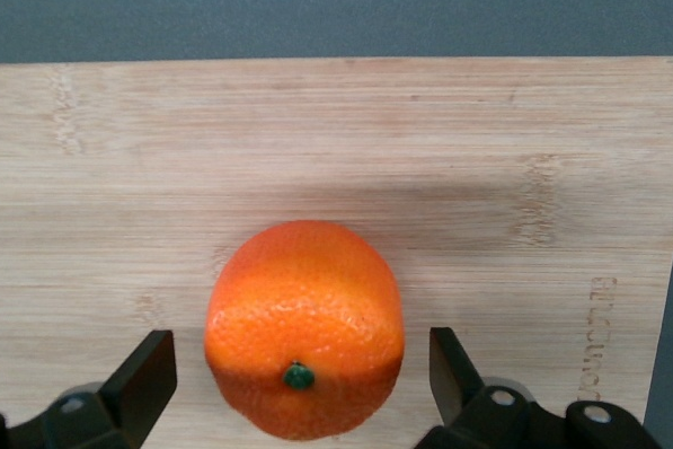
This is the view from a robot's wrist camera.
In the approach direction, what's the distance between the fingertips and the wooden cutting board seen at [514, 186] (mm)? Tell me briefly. Around 8 mm to go.
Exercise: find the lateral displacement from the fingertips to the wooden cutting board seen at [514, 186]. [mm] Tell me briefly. Roughly 80 mm right for the wooden cutting board seen at [514, 186].
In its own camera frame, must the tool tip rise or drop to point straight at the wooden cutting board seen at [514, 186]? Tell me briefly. Go up to aim at the wooden cutting board seen at [514, 186].
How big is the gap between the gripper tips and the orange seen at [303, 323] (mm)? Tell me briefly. About 47 mm.
